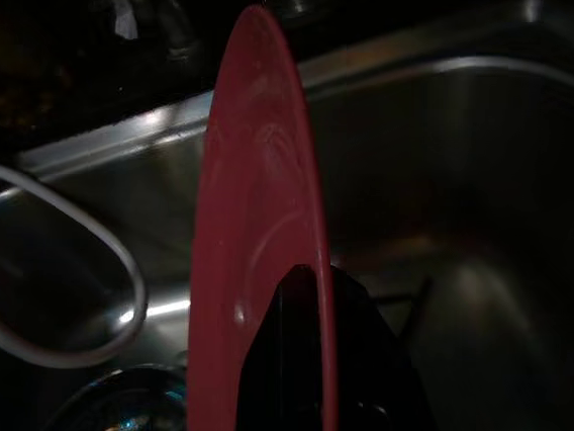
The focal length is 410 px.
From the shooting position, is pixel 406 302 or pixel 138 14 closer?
pixel 138 14

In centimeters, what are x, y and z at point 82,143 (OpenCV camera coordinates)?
(-17.4, -6.2, 34.6)

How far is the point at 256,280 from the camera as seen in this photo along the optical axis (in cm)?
16.8

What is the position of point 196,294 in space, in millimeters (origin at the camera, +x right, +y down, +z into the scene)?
(-51, 45, 229)

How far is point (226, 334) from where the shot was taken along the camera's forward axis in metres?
0.194

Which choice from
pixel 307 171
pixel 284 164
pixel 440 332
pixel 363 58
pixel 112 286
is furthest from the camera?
pixel 112 286

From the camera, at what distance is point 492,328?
34.5 cm

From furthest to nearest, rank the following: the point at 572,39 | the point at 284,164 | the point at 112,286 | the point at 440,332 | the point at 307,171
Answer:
the point at 112,286 → the point at 440,332 → the point at 572,39 → the point at 284,164 → the point at 307,171

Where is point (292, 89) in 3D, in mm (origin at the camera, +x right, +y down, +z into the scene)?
(1, -25, 80)

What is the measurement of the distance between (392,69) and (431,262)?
7.42 inches

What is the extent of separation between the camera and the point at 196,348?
0.222m

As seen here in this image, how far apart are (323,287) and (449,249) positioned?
35.6cm

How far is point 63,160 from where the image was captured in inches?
13.71

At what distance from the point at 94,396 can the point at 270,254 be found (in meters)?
0.277

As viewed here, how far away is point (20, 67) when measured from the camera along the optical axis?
0.344 metres

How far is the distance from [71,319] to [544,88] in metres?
0.461

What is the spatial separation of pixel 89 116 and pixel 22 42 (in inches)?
3.48

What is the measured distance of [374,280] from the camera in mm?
403

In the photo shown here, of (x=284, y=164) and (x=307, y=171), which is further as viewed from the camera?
(x=284, y=164)

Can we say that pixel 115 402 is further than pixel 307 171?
Yes

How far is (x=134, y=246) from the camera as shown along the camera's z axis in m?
0.399

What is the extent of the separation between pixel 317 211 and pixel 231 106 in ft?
0.399

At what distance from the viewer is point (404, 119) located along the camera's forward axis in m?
0.316
